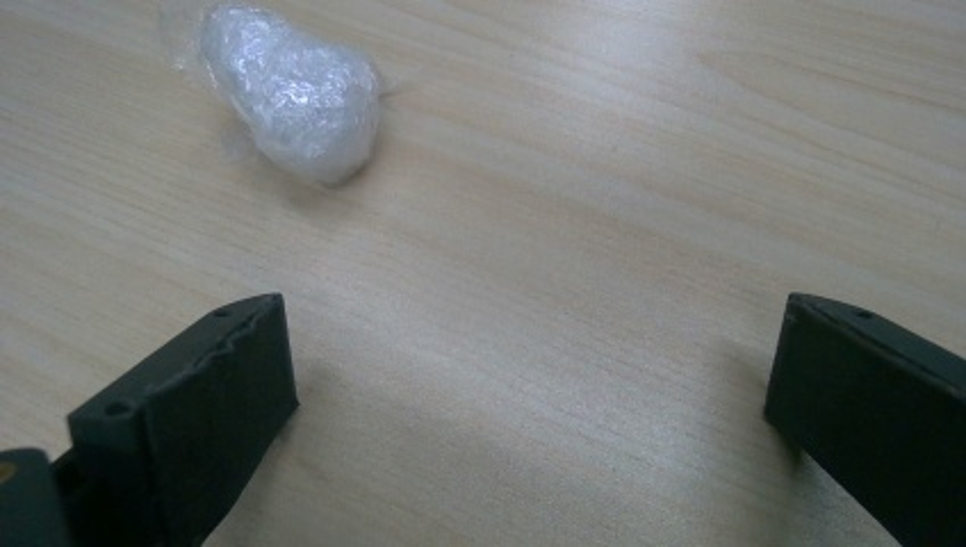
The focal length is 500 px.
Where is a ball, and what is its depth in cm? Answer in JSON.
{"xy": [295, 94], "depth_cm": 10.9}
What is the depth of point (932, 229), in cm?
12.0
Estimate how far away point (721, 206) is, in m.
0.122
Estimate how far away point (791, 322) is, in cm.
7.8
